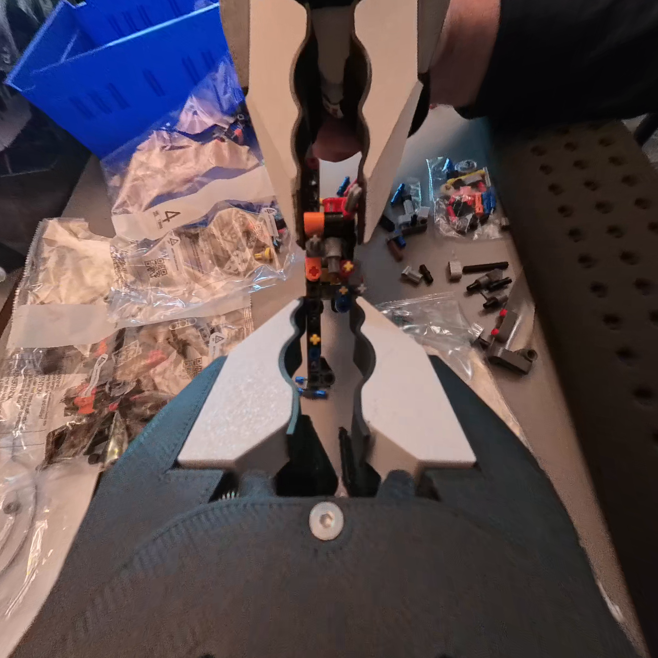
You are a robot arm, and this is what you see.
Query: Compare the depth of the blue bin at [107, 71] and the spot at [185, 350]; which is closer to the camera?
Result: the spot at [185, 350]
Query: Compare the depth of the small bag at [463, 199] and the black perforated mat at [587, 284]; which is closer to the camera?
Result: the black perforated mat
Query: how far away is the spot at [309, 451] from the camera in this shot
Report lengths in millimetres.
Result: 185 millimetres
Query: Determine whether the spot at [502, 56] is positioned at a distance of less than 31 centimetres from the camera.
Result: yes
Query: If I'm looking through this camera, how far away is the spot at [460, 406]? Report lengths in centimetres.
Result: 7.5 centimetres
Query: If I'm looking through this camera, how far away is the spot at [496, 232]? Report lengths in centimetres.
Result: 22.3 centimetres
